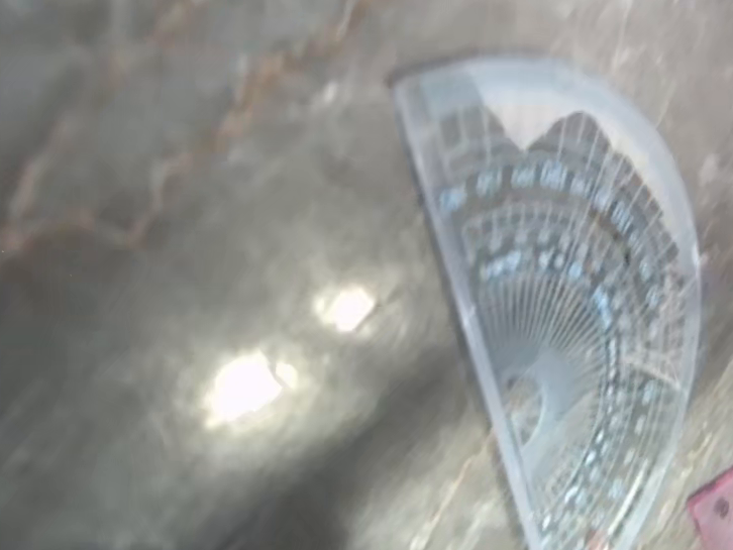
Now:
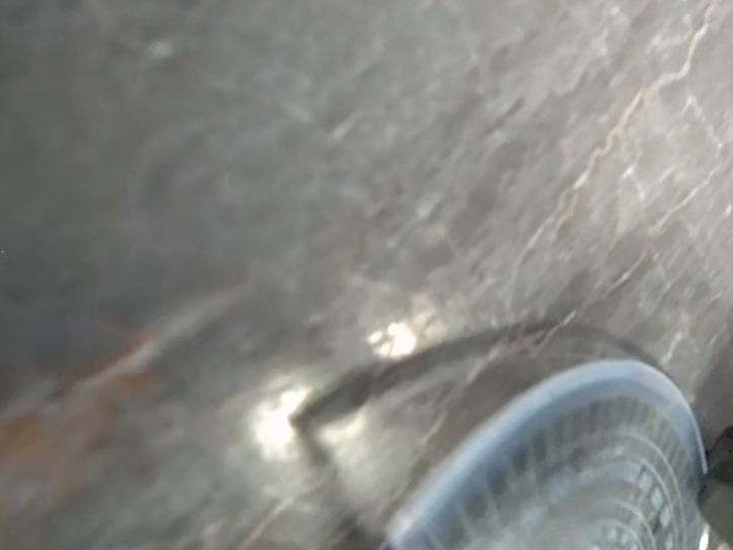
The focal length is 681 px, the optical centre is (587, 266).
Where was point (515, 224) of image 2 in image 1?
out of view
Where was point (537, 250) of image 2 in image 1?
out of view
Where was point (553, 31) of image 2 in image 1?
out of view
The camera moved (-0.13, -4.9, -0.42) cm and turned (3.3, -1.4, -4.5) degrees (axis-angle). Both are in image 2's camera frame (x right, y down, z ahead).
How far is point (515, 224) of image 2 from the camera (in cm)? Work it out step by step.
Match in image 1: out of view, so can't triangulate
Depth ≈ 8.7 cm
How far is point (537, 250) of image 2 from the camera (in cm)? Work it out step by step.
Match in image 1: out of view, so can't triangulate
Depth ≈ 9.1 cm
